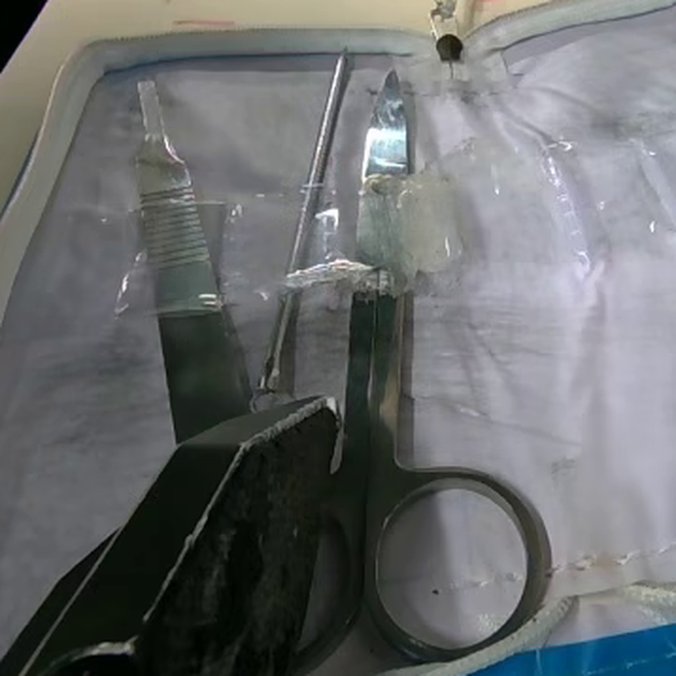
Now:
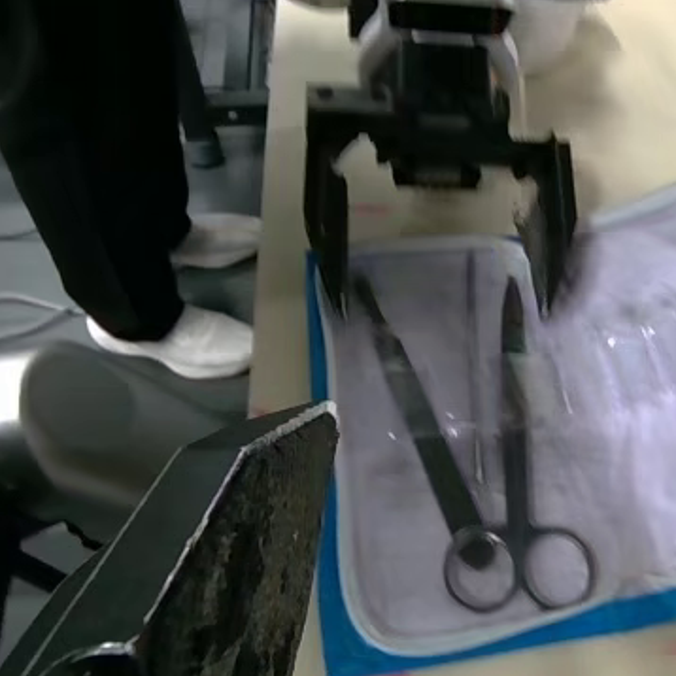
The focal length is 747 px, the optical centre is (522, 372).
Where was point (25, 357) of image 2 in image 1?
out of view
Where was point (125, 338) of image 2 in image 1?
hidden
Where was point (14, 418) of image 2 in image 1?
out of view
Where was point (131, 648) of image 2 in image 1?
on the gripper
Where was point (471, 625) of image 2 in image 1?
out of view
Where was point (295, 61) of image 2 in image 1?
out of view
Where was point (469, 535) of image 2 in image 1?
hidden
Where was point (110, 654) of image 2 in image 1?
on the gripper
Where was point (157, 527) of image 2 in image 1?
on the gripper
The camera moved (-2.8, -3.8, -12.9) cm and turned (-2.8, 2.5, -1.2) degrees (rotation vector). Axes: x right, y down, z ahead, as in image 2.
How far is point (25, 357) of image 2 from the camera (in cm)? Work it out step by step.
In image 1: out of view, so can't triangulate
Estimated depth: about 35.6 cm
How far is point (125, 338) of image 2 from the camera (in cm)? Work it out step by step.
In image 1: hidden, so can't triangulate
Estimated depth: about 102.3 cm
